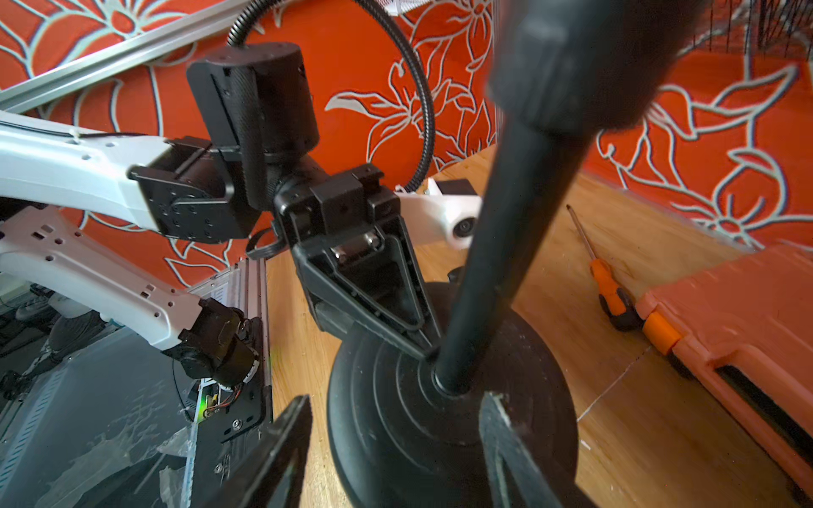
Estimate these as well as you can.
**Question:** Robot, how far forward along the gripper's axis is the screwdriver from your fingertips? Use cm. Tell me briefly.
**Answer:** Around 24.9 cm to go.

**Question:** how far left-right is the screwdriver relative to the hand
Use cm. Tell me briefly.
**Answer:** 28.9 cm to the right, approximately.

